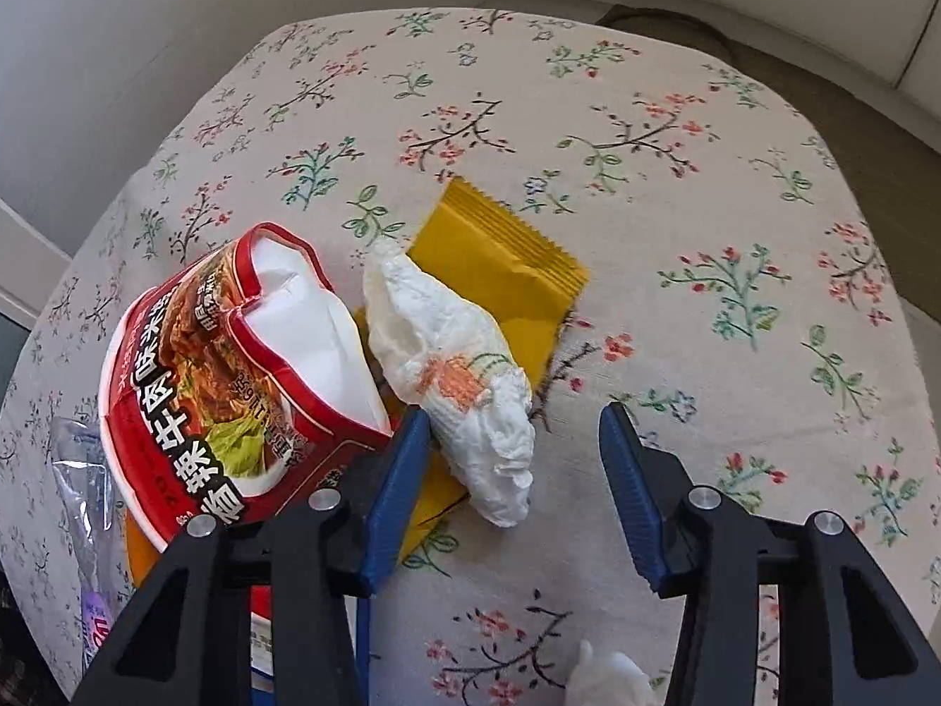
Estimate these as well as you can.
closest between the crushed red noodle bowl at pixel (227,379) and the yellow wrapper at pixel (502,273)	crushed red noodle bowl
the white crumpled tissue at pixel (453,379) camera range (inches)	4
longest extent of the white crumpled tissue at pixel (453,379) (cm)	8
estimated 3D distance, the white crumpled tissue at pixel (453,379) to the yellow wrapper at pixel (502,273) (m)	0.04
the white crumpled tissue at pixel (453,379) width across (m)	0.03
